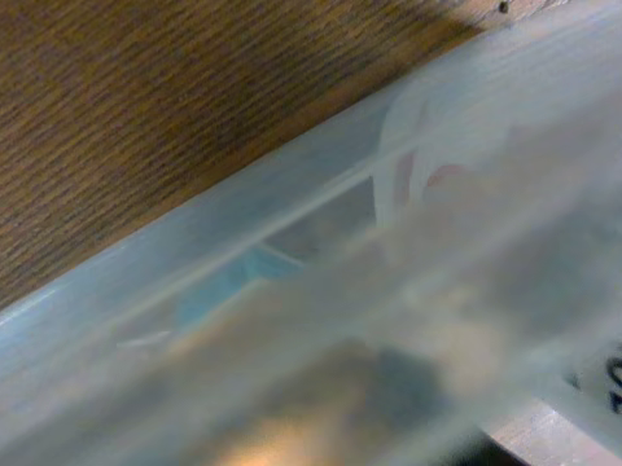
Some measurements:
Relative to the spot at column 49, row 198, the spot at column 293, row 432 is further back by 3.0 cm.
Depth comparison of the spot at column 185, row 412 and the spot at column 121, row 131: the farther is the spot at column 185, row 412.
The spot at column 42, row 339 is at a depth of 11.0 cm.
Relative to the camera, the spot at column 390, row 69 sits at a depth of 11.5 cm.
